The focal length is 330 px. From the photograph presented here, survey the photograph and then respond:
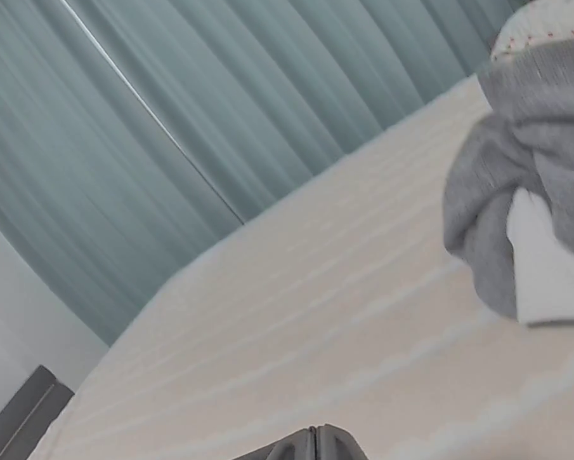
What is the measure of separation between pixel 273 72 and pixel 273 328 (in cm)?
117.0

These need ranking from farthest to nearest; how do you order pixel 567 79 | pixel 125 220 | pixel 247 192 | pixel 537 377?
pixel 125 220 > pixel 247 192 > pixel 567 79 > pixel 537 377

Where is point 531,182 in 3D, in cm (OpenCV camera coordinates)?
(16.9, -3.7, 19.4)

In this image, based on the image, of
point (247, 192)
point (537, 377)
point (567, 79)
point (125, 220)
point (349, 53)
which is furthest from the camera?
point (125, 220)

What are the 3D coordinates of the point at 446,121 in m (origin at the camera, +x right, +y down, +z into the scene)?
(0.340, -0.239, 0.647)

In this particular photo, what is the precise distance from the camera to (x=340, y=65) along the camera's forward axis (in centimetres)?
123.9

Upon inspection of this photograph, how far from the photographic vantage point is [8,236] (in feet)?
6.320

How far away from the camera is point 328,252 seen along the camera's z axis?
49.8 cm

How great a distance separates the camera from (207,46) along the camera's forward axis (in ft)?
4.199

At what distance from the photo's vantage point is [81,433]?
21.90 inches

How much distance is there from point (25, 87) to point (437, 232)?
2.133 metres

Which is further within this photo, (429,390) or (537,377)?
(429,390)

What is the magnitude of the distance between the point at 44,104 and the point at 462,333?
2084mm

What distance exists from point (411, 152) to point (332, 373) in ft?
1.728

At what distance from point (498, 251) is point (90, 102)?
1.822 metres

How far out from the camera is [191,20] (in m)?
1.238

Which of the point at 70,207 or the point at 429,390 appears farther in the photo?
the point at 70,207

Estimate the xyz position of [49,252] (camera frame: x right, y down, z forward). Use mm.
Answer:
(-1605, 119, 1938)

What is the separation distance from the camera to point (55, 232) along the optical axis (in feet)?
6.103

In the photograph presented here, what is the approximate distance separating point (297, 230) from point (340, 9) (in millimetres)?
978

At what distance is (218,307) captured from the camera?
0.645m

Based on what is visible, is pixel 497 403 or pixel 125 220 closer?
pixel 497 403

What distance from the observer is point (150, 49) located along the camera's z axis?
4.320ft
